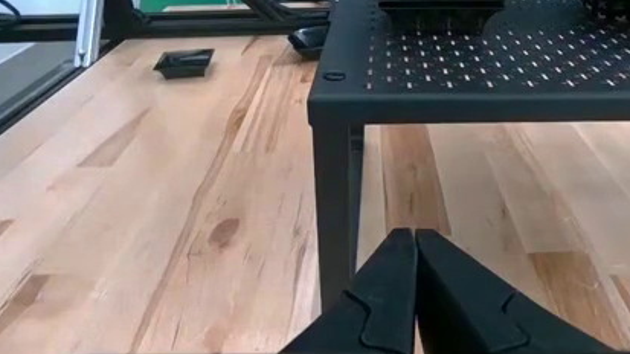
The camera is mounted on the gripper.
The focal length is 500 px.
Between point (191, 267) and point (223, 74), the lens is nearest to point (191, 267).
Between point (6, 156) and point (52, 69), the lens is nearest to point (6, 156).
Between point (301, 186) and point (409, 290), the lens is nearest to point (409, 290).
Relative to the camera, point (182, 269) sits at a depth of 12.4 inches.
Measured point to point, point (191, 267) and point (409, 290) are 10.2 inches apart.
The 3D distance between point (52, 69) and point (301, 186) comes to 16.1 inches.
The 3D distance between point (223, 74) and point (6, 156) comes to 9.0 inches.
